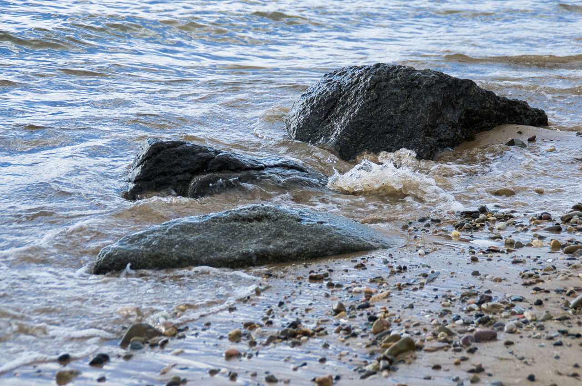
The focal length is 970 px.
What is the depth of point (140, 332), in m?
4.555
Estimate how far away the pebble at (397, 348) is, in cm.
405.1
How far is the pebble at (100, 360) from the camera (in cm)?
419.1
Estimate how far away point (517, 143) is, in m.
11.328
